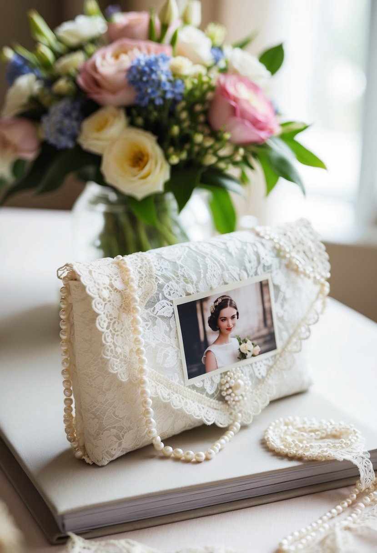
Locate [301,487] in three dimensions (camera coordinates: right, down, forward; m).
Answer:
(0.13, 0.24, 0.65)

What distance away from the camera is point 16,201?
2465 millimetres

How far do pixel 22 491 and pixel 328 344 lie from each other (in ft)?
2.00

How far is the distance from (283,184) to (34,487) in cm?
139

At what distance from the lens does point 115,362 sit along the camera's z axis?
608 millimetres

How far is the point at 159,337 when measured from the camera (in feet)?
2.14

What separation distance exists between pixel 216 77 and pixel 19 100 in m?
0.35

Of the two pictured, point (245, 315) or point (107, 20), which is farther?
point (107, 20)

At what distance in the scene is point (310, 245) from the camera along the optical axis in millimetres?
795

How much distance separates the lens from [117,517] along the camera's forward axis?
58cm

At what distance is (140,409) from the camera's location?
2.10ft

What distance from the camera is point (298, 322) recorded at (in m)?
0.79

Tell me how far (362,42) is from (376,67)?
0.68 feet

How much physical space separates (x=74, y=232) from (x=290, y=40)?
110 centimetres

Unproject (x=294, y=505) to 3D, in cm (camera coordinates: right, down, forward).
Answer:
(12, 25, 63)

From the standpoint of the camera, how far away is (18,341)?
99 cm

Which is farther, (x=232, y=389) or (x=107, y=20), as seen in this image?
(x=107, y=20)

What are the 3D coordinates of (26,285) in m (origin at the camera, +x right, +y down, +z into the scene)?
(-0.35, 0.02, 1.25)

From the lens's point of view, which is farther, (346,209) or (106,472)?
(346,209)

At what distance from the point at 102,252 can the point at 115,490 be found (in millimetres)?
500

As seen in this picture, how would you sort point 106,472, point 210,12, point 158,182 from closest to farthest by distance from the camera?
1. point 106,472
2. point 158,182
3. point 210,12

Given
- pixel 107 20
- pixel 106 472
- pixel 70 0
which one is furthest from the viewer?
pixel 70 0

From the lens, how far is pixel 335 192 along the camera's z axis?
2.06 meters
